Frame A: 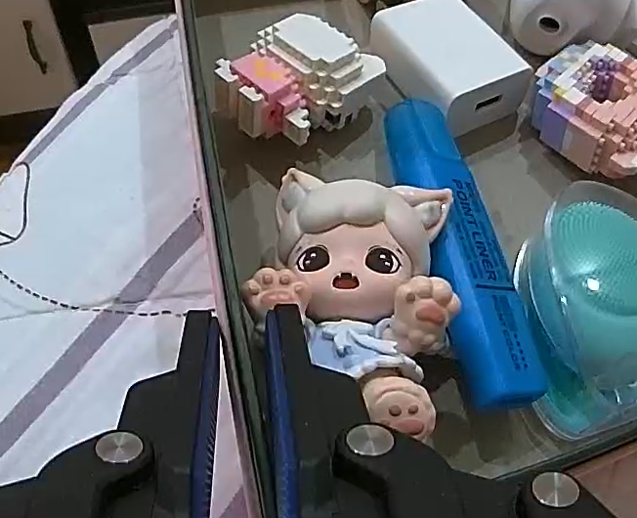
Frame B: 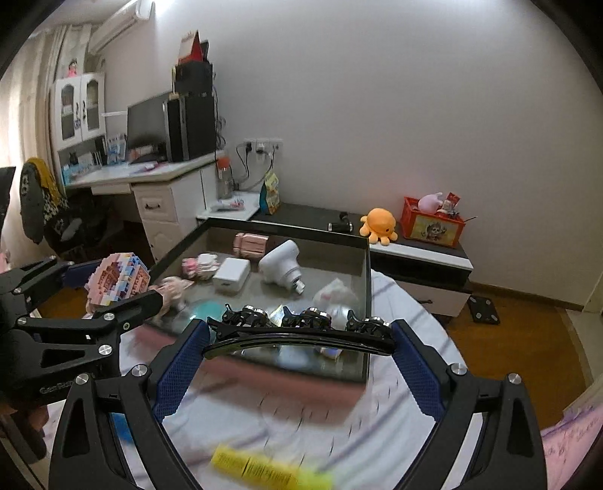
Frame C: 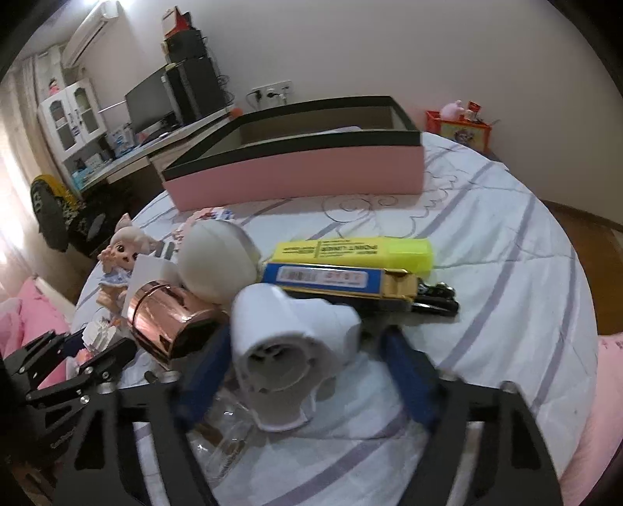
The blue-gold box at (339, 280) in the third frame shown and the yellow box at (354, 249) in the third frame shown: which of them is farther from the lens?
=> the yellow box
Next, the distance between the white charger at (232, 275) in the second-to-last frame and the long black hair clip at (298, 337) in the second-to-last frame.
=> 9.1 inches
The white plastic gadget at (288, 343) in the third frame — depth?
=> 3.2 inches
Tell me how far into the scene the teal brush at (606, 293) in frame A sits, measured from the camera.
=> 5.7 inches
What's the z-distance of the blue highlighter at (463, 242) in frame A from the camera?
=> 6.3 inches
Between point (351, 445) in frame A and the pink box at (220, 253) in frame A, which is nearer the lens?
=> point (351, 445) in frame A
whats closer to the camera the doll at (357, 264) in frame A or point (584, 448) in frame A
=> point (584, 448) in frame A
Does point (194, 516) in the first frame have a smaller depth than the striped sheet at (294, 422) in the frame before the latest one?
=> yep
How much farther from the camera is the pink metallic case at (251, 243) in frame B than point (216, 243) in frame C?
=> 9.7 inches
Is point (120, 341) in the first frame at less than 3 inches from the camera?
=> nope
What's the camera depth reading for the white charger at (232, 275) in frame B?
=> 12.3 inches
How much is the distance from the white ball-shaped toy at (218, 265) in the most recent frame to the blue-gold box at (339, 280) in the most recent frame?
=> 2.2 inches
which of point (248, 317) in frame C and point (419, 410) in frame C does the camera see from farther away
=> point (248, 317) in frame C
